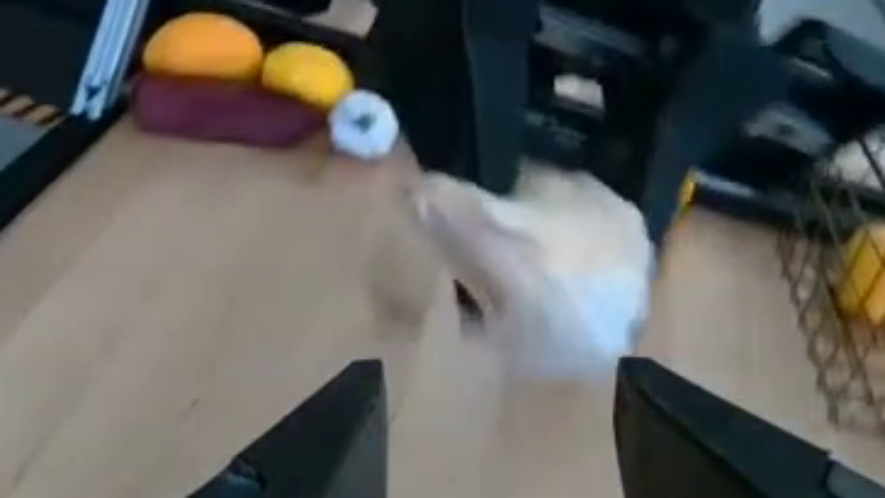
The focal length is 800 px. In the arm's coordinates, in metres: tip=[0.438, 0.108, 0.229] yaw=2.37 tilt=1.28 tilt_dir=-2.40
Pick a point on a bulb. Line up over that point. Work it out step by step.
Bulb: at (565, 283)
Where the gripper would land: below the picture
Gap right in the picture ~ 0.021 m
Gap up in the picture ~ 0.044 m
Picture right, in the arm's axes = (cos(yaw), sin(yaw)) = (cos(2.37), sin(2.37)) = (-0.717, 0.697)
Picture up, in the arm's axes = (-sin(yaw), cos(yaw)) = (-0.697, -0.717)
Move = gap right * picture right + gap up * picture up = 0.021 * (-0.717, 0.697) + 0.044 * (-0.697, -0.717) = (-0.046, -0.017) m
New position = tip + move = (0.438, 0.108) + (-0.046, -0.017) = (0.392, 0.091) m
Length of the move = sqrt((-0.046)**2 + (-0.017)**2) = 0.049 m
Lined up before the move (within 0.02 m)? 0.049 >= 0.02, so no
